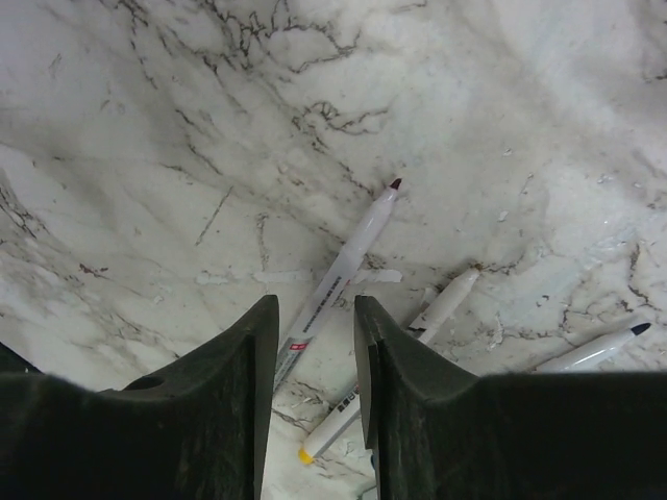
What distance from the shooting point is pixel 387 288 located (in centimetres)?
17.3

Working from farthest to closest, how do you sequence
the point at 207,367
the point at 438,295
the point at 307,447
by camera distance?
the point at 307,447, the point at 438,295, the point at 207,367

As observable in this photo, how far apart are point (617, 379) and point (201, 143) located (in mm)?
157

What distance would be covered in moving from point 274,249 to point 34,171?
10.9 cm

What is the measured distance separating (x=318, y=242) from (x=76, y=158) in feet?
0.353

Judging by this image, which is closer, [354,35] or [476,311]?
[354,35]

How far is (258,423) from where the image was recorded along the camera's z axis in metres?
0.104

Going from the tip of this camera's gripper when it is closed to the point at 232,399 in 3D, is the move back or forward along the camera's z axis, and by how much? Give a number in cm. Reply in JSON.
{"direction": "back", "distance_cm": 7.1}

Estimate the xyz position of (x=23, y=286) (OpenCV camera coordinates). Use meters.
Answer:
(-0.152, 0.017, 0.198)

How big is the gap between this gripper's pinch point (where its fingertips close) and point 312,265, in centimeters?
2.8

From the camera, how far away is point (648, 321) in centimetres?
16.3

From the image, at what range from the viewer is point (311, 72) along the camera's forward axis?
0.147 metres

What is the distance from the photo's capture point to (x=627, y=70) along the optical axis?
134mm

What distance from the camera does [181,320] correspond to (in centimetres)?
19.2

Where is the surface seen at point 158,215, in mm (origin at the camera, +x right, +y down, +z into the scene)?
(-75, -16, 175)

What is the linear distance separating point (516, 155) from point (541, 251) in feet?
0.129

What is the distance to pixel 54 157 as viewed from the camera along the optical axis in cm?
17.2

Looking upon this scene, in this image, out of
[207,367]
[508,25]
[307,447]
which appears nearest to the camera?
[207,367]

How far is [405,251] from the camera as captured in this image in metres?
0.166

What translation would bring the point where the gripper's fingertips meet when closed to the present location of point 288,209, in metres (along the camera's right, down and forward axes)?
(-0.012, -0.035, 0.017)

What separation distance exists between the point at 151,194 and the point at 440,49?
0.126m

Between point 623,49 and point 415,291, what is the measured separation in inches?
4.32

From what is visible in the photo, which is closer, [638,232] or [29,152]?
[638,232]

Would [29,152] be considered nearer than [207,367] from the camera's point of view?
No

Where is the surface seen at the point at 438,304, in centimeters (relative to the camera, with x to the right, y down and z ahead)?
(4.3, 2.2, 17.2)

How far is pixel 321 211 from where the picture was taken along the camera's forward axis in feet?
0.541

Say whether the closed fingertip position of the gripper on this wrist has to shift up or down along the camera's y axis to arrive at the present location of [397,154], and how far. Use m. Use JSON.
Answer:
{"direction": "up", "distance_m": 0.055}
